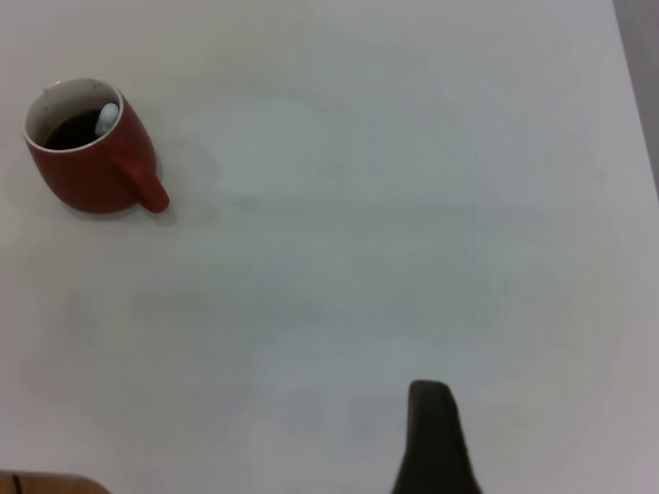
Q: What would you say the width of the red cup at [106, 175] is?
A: 0.092 m.
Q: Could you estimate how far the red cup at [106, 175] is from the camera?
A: 0.532 m.
